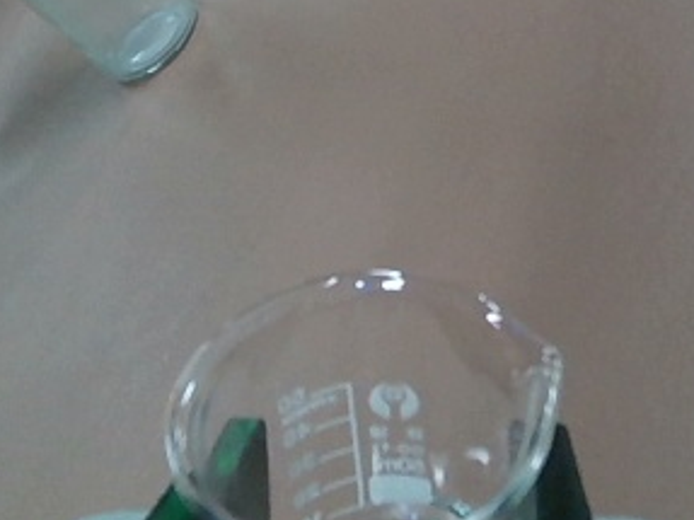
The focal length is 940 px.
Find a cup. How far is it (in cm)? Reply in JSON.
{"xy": [397, 393], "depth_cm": 20.1}
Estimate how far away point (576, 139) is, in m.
0.39
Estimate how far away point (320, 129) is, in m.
0.47
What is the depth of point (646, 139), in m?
0.37
